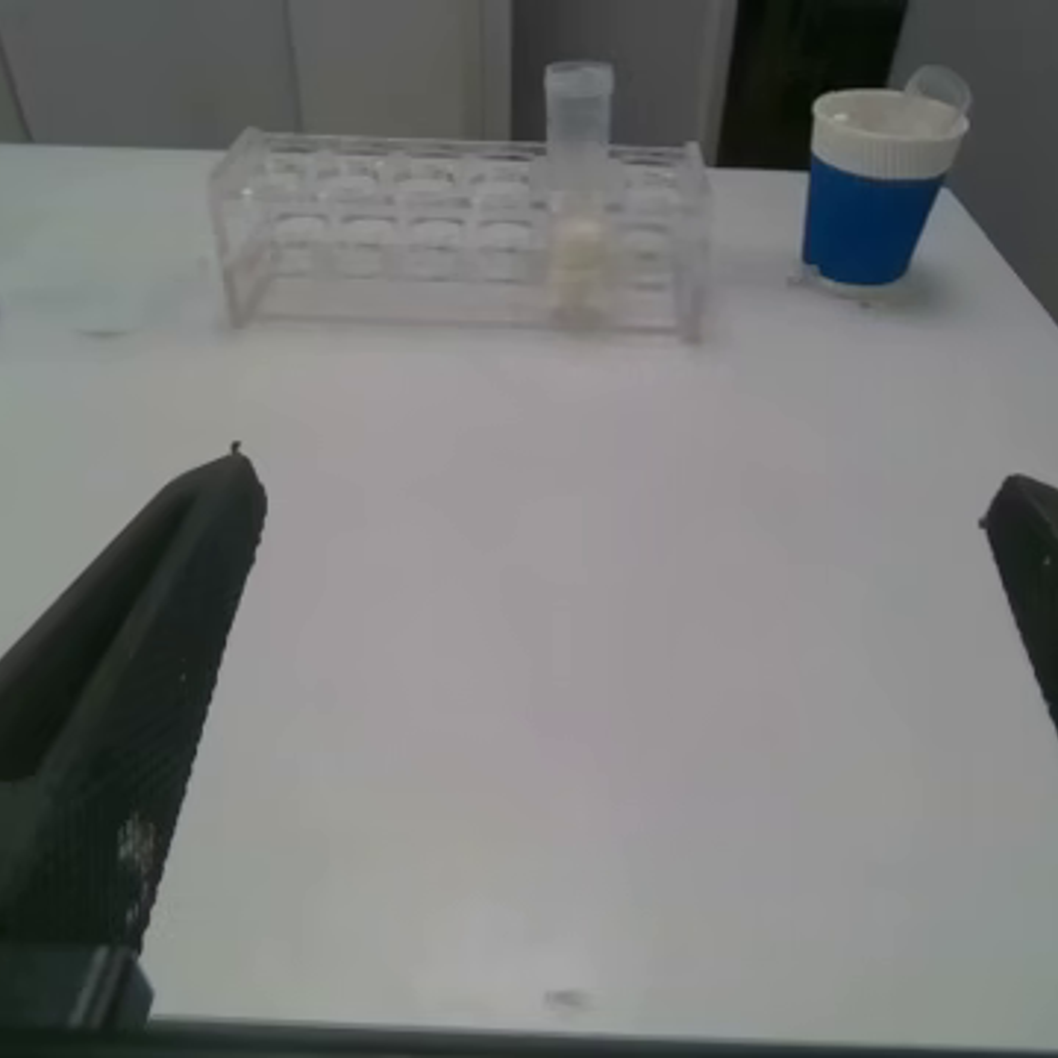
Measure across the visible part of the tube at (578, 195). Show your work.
True size ≈ 12.3 cm
Endpoints: (578, 63), (578, 327)
Apparent size = 327 - 63 = 264 px
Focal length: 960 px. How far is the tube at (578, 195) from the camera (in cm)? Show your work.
Distance = focal length × true size / apparent size = 960 × 12.3 / 264 = 44.7 cm
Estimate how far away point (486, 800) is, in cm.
28.1
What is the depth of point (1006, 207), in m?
1.56
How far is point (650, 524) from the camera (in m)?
0.38
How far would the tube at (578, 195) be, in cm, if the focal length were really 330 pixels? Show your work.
Distance = focal length × true size / apparent size = 330 × 12.3 / 264 = 15.4 cm
